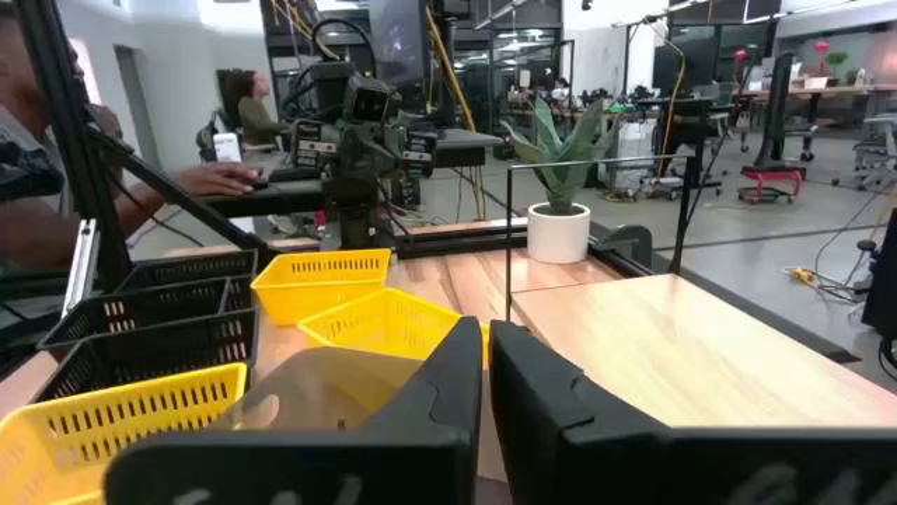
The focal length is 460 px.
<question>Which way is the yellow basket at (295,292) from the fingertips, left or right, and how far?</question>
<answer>18.3 centimetres left</answer>
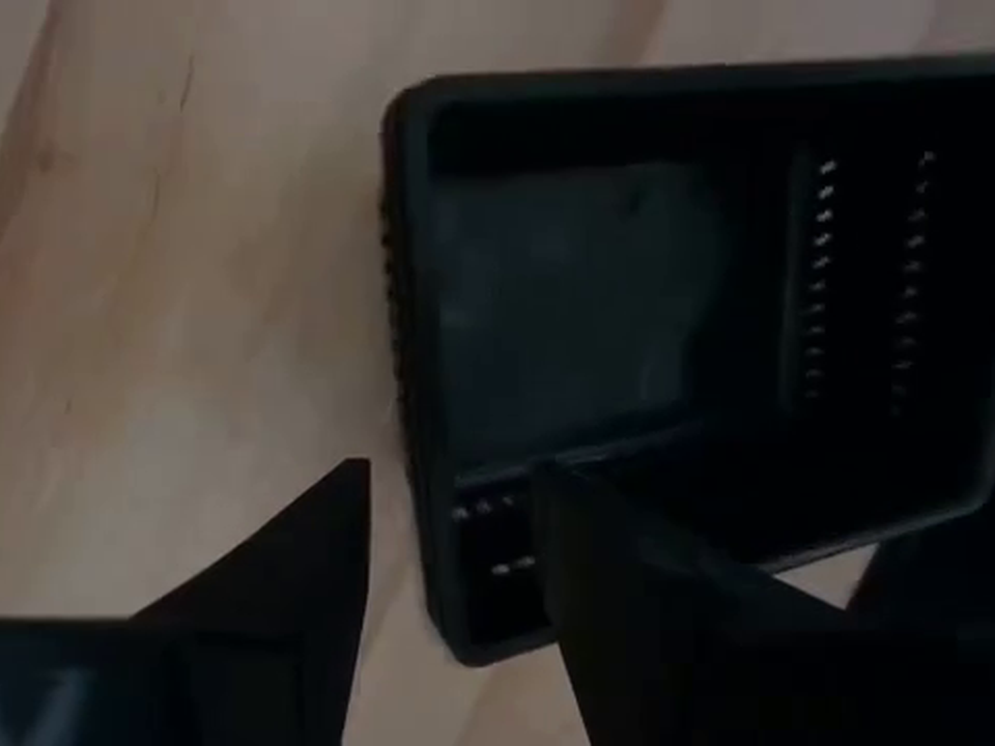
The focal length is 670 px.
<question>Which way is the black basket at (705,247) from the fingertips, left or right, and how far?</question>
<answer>8.7 centimetres right</answer>
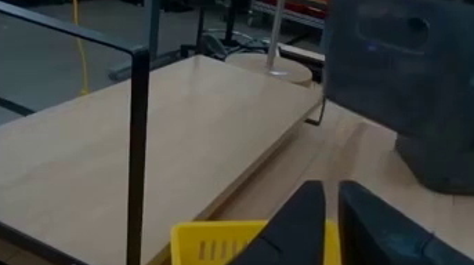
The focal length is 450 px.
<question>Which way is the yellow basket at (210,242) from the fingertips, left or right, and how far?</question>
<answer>6.6 centimetres left</answer>
